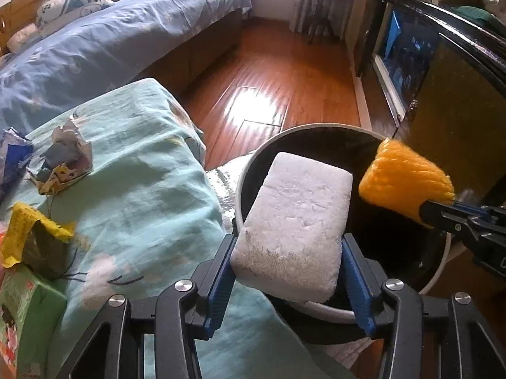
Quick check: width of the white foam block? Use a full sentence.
The white foam block measures 4.7 cm across.
